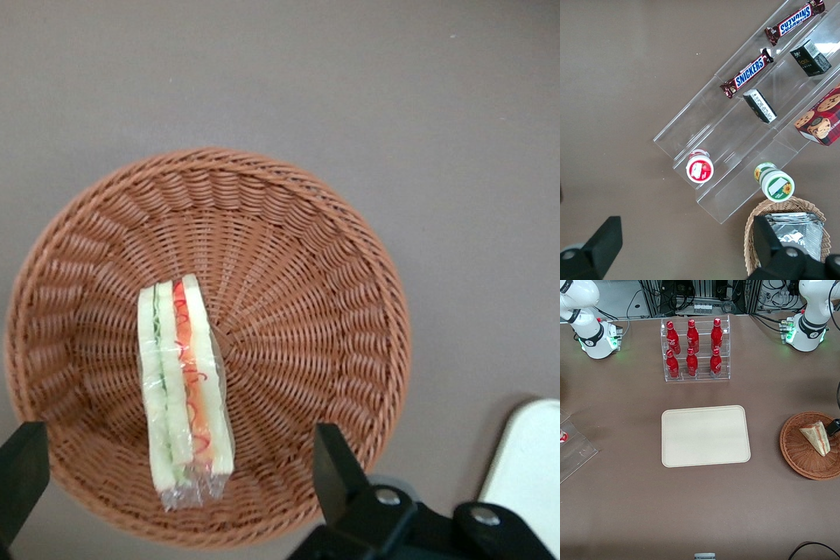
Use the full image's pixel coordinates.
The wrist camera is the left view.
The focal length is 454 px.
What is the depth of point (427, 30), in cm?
36.8
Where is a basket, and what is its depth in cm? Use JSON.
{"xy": [309, 244], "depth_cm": 36.3}
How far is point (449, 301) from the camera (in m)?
0.383
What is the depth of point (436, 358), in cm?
38.5
